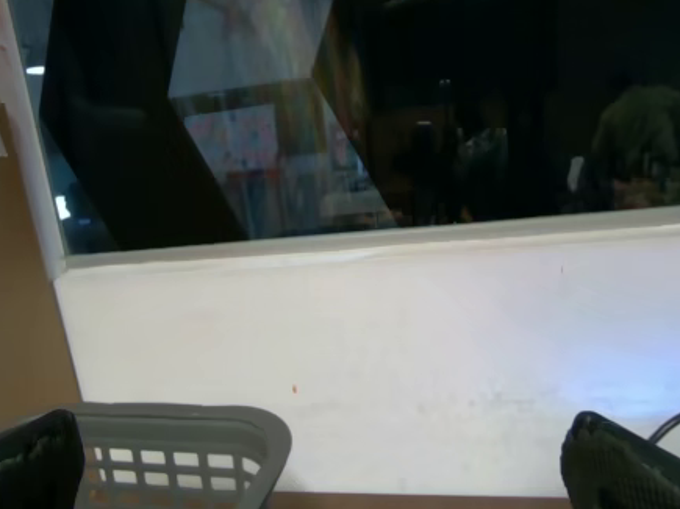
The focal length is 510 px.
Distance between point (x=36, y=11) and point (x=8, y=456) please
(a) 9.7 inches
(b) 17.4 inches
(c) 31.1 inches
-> c
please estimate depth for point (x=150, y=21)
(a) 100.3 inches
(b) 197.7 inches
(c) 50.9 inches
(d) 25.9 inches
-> d
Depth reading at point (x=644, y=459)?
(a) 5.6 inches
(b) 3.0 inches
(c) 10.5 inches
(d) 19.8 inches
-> b
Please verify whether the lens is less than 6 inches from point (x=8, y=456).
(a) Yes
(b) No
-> a
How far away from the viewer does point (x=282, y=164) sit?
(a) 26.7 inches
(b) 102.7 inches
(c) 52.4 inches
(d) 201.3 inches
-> a
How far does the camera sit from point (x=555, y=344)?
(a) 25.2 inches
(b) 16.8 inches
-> a
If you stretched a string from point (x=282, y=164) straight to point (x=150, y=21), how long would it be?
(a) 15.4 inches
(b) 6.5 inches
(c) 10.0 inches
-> c
